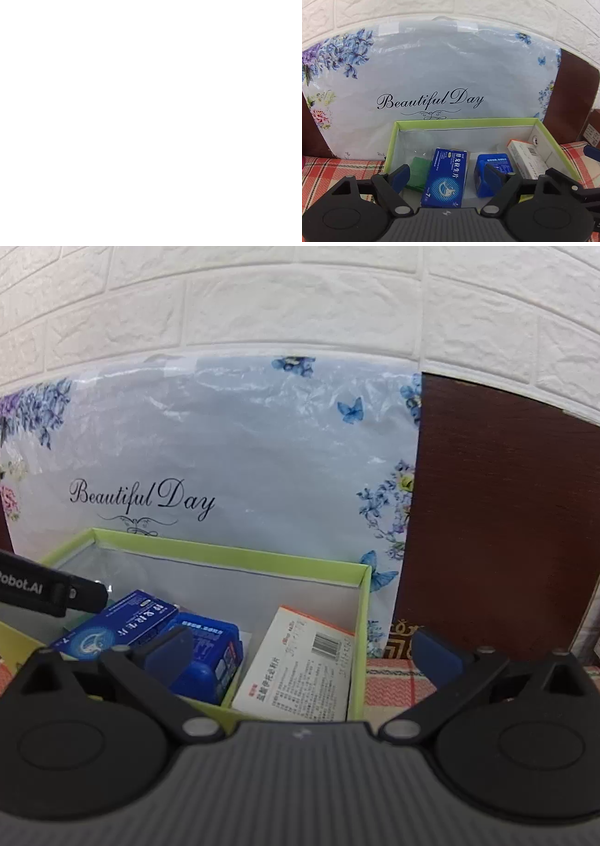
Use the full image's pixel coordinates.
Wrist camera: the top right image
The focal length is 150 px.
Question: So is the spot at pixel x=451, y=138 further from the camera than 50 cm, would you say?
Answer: no

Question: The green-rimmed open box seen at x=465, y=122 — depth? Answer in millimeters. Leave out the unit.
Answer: 255

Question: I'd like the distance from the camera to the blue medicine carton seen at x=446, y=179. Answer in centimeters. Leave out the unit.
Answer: 20.9

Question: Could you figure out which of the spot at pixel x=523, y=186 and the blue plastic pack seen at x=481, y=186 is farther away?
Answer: blue plastic pack seen at x=481, y=186

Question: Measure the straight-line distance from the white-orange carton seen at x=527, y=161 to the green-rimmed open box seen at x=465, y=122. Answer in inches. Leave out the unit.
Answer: 5.0

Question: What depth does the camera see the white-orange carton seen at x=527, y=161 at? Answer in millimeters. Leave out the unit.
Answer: 225

